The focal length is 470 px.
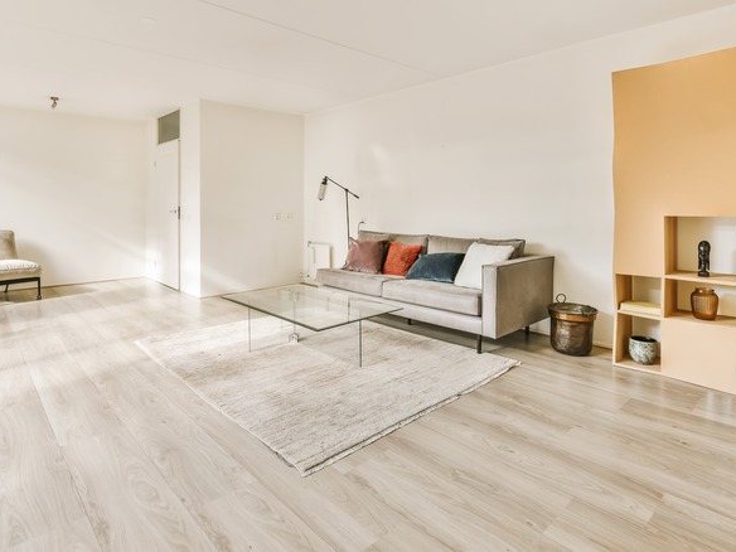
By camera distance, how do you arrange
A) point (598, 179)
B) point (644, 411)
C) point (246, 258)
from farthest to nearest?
1. point (246, 258)
2. point (598, 179)
3. point (644, 411)

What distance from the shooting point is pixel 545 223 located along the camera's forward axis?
4.16 m

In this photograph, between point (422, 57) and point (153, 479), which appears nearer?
point (153, 479)

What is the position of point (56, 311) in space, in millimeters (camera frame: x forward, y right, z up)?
(5123, -3419, -394)

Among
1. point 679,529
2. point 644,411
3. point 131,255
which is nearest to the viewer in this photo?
point 679,529

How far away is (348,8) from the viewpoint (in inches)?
125

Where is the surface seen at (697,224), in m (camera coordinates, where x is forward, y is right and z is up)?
(3.32, 2.33, 0.36)

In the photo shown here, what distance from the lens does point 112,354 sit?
3662 mm

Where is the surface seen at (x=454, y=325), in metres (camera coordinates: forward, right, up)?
(3.85, 0.71, -0.41)

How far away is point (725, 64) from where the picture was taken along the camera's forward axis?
2865 mm

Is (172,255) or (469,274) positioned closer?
(469,274)

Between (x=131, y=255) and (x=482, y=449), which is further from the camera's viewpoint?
(x=131, y=255)

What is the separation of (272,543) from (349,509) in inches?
12.7

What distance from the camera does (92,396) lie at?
285 centimetres

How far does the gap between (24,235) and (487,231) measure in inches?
243

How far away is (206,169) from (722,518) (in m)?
5.69

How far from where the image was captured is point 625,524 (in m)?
1.73

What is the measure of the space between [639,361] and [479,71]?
9.82 ft

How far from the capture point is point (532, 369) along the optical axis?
3.38 meters

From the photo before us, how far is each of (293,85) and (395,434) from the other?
4061 millimetres

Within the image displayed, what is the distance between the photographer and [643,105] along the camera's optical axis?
323 cm

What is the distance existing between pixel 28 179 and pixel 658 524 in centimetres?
768

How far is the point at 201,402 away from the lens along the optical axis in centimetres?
279
